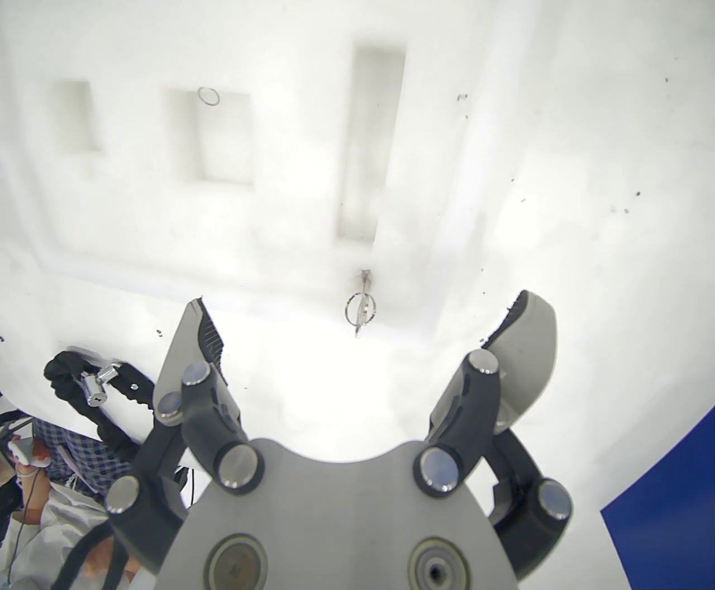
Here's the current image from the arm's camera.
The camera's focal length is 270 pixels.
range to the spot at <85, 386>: 28.2 cm
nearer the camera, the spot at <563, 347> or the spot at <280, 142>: The spot at <280, 142>
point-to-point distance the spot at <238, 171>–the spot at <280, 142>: 3.0 cm
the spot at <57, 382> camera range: 31.5 cm
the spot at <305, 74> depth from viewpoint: 12.0 cm
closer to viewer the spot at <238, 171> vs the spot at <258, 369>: The spot at <238, 171>
